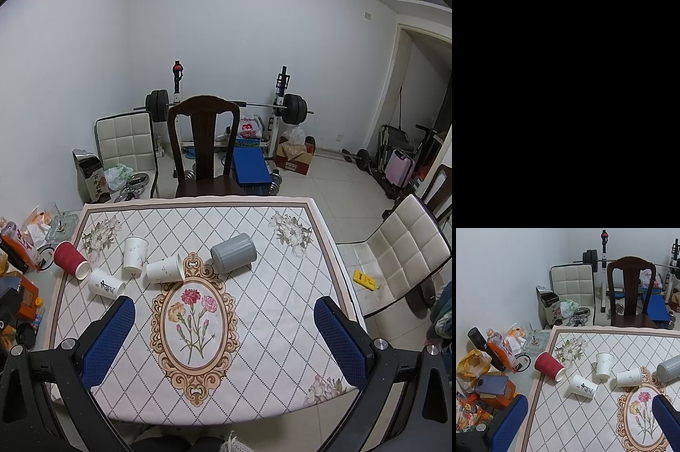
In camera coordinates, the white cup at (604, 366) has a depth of 538 millimeters.
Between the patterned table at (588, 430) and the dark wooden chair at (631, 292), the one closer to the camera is the patterned table.
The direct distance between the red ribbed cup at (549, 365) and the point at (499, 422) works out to 491 millimeters.
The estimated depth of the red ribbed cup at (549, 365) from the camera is 568 millimeters.
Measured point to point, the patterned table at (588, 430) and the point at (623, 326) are 995 millimeters apart.
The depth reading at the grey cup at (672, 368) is 448 millimeters.
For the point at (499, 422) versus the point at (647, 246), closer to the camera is the point at (499, 422).
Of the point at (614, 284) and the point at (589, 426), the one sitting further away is the point at (614, 284).
